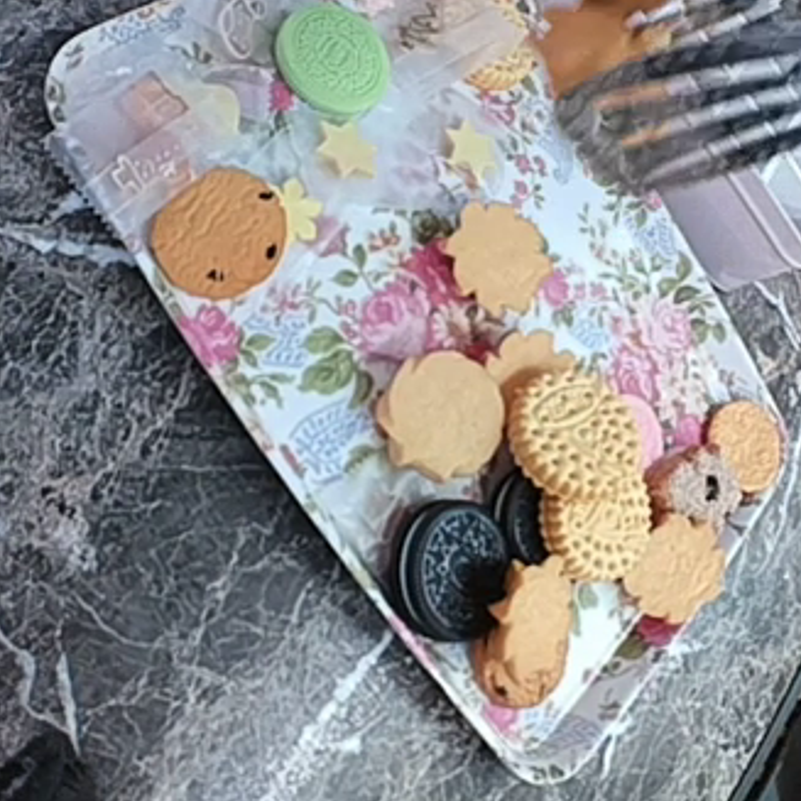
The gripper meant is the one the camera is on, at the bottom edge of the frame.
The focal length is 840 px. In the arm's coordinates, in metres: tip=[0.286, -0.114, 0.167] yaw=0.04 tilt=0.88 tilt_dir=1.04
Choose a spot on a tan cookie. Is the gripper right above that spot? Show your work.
Tan cookie: pixel (219, 236)
Going straight down, the gripper lands at: (143, 667)
Gap right in the image ≈ 0.013 m
Gap up in the image ≈ 0.127 m
Image right, in the arm's axes = (cos(yaw), sin(yaw)) = (cos(0.04), sin(0.04)) = (0.999, 0.040)
Image up, in the arm's axes = (-sin(yaw), cos(yaw)) = (-0.040, 0.999)
Move = gap right * image right + gap up * image up = 0.013 * (0.999, 0.040) + 0.127 * (-0.040, 0.999) = (0.008, 0.127) m
Goal = tip + move = (0.286, -0.114) + (0.008, 0.127) = (0.294, 0.013) m
Length of the move = sqrt(0.008^2 + 0.127^2) = 0.127 m
Lined up (within 0.02 m)? 0.127 >= 0.02, so no
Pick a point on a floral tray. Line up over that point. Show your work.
Floral tray: pixel (302, 353)
Going straight down, the gripper lands at: (143, 667)
Gap right in the image ≈ 0.046 m
Gap up in the image ≈ 0.097 m
Image right, in the arm's axes = (cos(yaw), sin(yaw)) = (cos(0.04), sin(0.04)) = (0.999, 0.040)
Image up, in the arm's axes = (-sin(yaw), cos(yaw)) = (-0.040, 0.999)
Move = gap right * image right + gap up * image up = 0.046 * (0.999, 0.040) + 0.097 * (-0.040, 0.999) = (0.042, 0.099) m
Goal = tip + move = (0.286, -0.114) + (0.042, 0.099) = (0.328, -0.015) m
Length of the move = sqrt(0.042^2 + 0.099^2) = 0.108 m
Already lined up (within 0.02 m)? 0.108 >= 0.02, so no
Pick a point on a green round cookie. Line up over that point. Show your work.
Green round cookie: pixel (334, 64)
Going straight down, the gripper lands at: (143, 667)
Gap right in the image ≈ 0.048 m
Gap up in the image ≈ 0.200 m
Image right, in the arm's axes = (cos(yaw), sin(yaw)) = (cos(0.04), sin(0.04)) = (0.999, 0.040)
Image up, in the arm's axes = (-sin(yaw), cos(yaw)) = (-0.040, 0.999)
Move = gap right * image right + gap up * image up = 0.048 * (0.999, 0.040) + 0.200 * (-0.040, 0.999) = (0.040, 0.202) m
Goal = tip + move = (0.286, -0.114) + (0.040, 0.202) = (0.326, 0.088) m
Length of the move = sqrt(0.040^2 + 0.202^2) = 0.206 m
Already lined up (within 0.02 m)? 0.206 >= 0.02, so no
